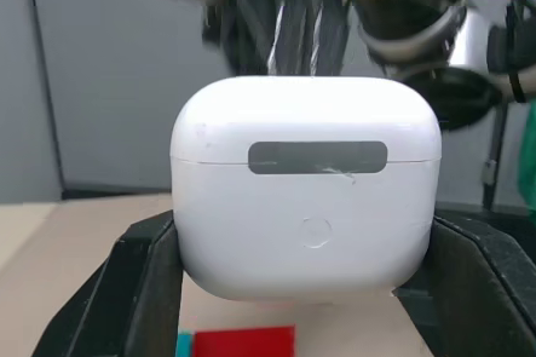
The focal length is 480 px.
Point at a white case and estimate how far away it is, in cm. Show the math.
Pixel: (294, 211)
Opposite edges: (173, 186), (435, 190)
Apparent span = √((435 − 173)² + (190 − 186)²) = 262 px
True span ≈ 4.8 cm
Depth = focal length × true span ÷ apparent span = 480 × 4.8 ÷ 262 = 8.8 cm
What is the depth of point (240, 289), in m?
0.090
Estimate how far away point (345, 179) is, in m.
0.084
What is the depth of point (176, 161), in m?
0.087
